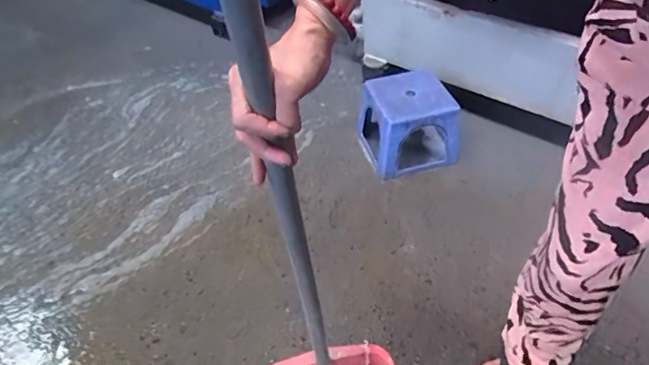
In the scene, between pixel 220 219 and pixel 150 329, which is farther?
pixel 220 219

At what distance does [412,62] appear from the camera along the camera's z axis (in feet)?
4.789

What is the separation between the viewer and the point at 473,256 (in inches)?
46.34

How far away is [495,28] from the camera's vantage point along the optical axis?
144.9 cm

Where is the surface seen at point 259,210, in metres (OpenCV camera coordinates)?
(-0.183, 0.078, 1.308)

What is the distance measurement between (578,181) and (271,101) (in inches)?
15.76

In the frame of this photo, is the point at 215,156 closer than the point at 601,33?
No

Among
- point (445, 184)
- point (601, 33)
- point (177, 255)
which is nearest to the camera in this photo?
point (601, 33)

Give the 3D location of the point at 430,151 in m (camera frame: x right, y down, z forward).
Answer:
(0.333, -0.098, 1.461)

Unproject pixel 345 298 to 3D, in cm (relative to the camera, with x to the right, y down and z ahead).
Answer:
(5.1, 28.0, 112.0)

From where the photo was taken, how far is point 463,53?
1476 millimetres

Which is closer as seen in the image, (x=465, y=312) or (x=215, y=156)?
(x=465, y=312)

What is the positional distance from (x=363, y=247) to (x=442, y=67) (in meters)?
0.644

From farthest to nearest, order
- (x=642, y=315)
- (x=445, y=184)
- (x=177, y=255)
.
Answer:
1. (x=445, y=184)
2. (x=177, y=255)
3. (x=642, y=315)

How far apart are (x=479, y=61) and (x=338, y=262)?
797mm

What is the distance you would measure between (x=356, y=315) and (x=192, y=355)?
1.242 feet

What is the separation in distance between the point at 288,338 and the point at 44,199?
33.33 inches

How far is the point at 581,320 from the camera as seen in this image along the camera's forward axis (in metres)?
0.730

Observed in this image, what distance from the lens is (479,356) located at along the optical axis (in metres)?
1.007

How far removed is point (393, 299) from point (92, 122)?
1.178 m

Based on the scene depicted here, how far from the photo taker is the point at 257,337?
1.059 metres

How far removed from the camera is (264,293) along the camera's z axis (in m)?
1.130

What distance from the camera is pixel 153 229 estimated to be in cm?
127.5
